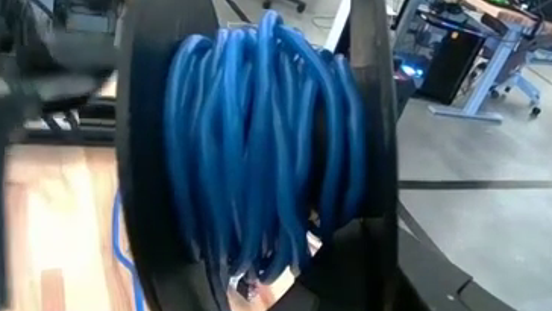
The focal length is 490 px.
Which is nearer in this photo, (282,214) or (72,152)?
(282,214)

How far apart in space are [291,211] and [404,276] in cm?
3.1

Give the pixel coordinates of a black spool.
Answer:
[372, 78]

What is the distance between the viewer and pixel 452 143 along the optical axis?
8.935 ft

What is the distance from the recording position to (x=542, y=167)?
9.194 ft

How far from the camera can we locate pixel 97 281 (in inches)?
15.01

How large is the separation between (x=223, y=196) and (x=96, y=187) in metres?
0.40

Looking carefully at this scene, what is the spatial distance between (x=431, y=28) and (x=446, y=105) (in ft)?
1.75

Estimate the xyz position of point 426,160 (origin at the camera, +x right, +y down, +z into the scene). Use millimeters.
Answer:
(791, 23, 2474)

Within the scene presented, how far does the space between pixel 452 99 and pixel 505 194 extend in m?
0.98

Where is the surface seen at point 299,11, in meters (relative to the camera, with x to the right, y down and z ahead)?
(0.190, -1.108, 3.727)

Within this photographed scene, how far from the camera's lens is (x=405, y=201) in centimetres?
209.5

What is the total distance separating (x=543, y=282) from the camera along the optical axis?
6.143 feet

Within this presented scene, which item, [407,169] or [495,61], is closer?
[407,169]

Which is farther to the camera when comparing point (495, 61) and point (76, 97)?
point (495, 61)

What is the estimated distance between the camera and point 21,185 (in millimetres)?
441

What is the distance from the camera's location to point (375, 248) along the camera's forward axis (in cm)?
8.6

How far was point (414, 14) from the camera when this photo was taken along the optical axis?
3.37m
